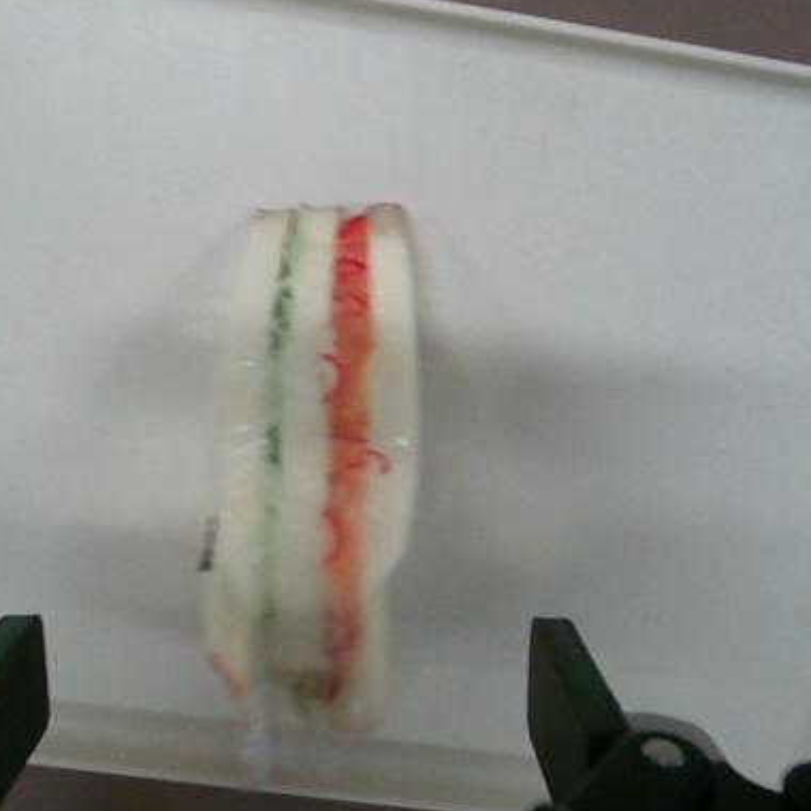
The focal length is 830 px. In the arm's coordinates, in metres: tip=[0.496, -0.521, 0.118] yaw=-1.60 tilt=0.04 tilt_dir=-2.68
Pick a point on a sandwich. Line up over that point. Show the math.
Sandwich: pixel (310, 462)
Where the gripper would land: (303, 540)
Offset right in the image ~ 0.002 m
Offset up in the image ~ 0.018 m
Image right, in the arm's axes = (cos(yaw), sin(yaw)) = (cos(-1.60), sin(-1.60)) = (-0.029, -1.000)
Image up, in the arm's axes = (-sin(yaw), cos(yaw)) = (1.000, -0.029)
Move = offset right * image right + offset up * image up = 0.002 * (-0.029, -1.000) + 0.018 * (1.000, -0.029) = (0.018, -0.003) m
Goal = tip + move = (0.496, -0.521) + (0.018, -0.003) = (0.514, -0.524) m
Length of the move = sqrt(0.018**2 + (-0.003)**2) = 0.018 m
Lined up to begin with (within 0.02 m)? 0.018 < 0.02, so yes
